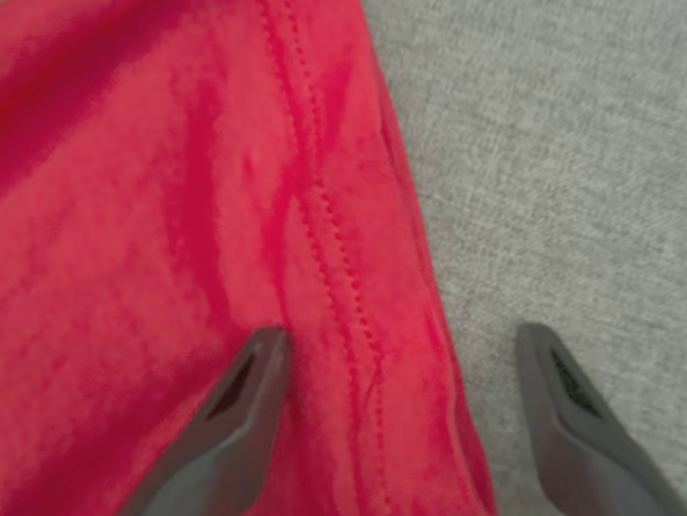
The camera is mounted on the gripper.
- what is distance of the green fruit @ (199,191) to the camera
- This photo doesn't show any green fruit.
- How far is pixel (543,241) from me, looking through this camera?
- approximately 3.9 in
- What's the distance to pixel (49,91) from the camera position?
- approximately 4.4 in
- stitched hem visible?
- yep
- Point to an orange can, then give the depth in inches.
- I can't spot any orange can.
